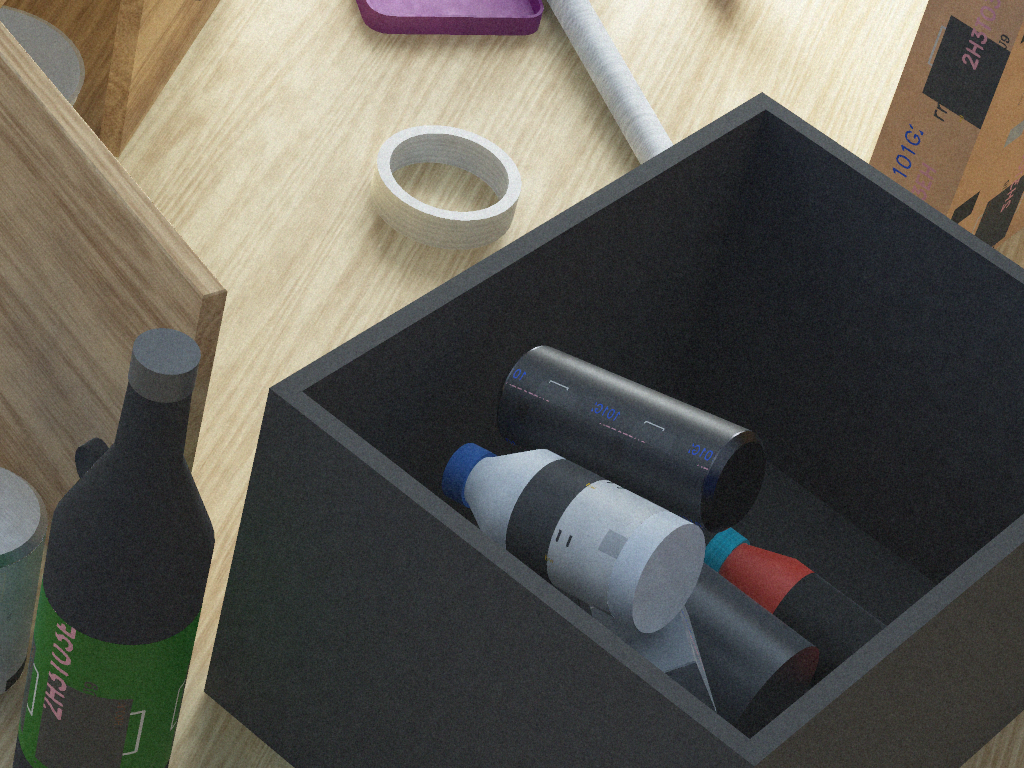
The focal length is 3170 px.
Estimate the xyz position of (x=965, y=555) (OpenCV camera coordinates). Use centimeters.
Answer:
(25.8, 9.8, 180.4)

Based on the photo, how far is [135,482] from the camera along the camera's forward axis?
1426mm

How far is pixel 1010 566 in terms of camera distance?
1.552 meters

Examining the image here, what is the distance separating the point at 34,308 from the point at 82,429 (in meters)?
0.068

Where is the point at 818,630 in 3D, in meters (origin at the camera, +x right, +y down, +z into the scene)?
(0.167, 0.134, 1.727)

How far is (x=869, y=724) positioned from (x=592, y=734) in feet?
0.473

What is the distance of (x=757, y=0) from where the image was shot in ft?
7.320

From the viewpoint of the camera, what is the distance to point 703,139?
5.668ft

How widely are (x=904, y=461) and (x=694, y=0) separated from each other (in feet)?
1.721

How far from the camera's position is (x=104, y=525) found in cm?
143.6

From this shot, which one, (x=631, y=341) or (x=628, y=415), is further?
(x=631, y=341)

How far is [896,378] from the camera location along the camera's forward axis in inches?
70.12

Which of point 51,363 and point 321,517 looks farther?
point 51,363

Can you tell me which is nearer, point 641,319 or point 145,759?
point 145,759

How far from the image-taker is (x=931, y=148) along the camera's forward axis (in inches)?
76.09

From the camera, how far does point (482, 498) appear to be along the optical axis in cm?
155.4

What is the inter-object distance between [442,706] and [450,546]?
0.097m
